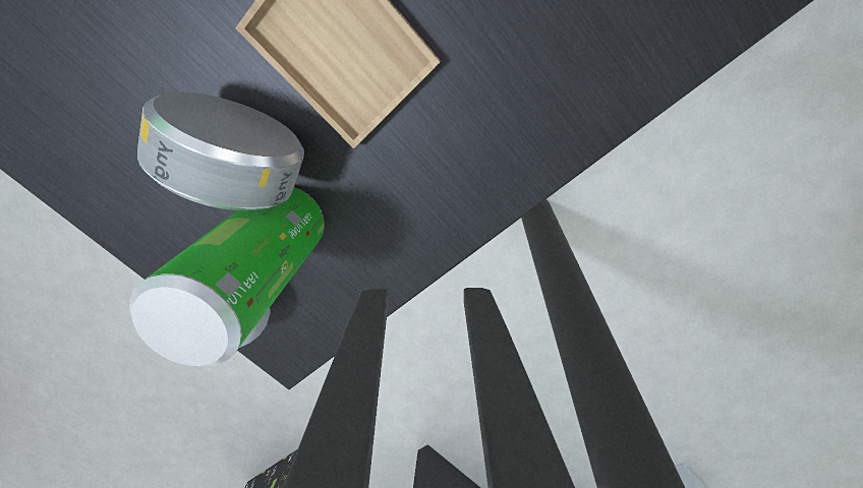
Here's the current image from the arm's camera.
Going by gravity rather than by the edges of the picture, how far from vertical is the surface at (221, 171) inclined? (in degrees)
65
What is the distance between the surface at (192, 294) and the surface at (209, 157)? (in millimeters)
70
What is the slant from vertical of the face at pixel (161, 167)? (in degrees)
75
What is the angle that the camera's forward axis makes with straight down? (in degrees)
27
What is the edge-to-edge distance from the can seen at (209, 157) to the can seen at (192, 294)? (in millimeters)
5
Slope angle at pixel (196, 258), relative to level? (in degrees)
90
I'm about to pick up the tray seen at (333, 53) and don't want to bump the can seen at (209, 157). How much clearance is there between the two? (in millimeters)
21
